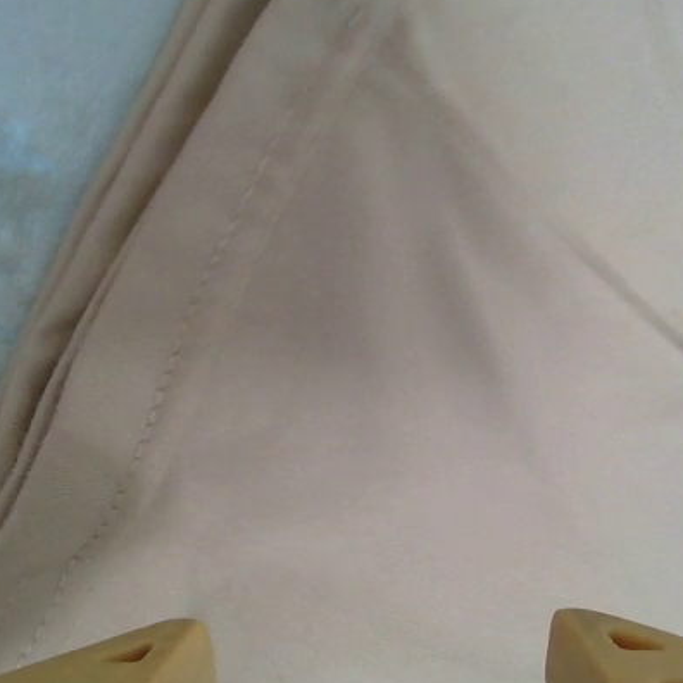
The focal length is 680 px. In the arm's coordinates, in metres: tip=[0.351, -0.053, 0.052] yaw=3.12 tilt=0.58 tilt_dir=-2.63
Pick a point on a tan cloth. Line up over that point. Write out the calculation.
Tan cloth: at (344, 409)
Where the gripper would land: (275, 548)
Offset right in the picture ≈ 0.014 m
Offset up in the picture ≈ 0.026 m
Picture right, in the arm's axes = (cos(yaw), sin(yaw)) = (cos(3.12), sin(3.12)) = (-1.000, 0.022)
Picture up, in the arm's axes = (-sin(yaw), cos(yaw)) = (-0.022, -1.000)
Move = offset right × picture right + offset up × picture up = 0.014 × (-1.000, 0.022) + 0.026 × (-0.022, -1.000) = (-0.015, -0.026) m
Target = tip + move = (0.351, -0.053) + (-0.015, -0.026) = (0.336, -0.079) m
Distance to move = √((-0.015)² + (-0.026)²) = 0.030 m
Lined up already (within 0.02 m)? 0.030 ≥ 0.02, so no
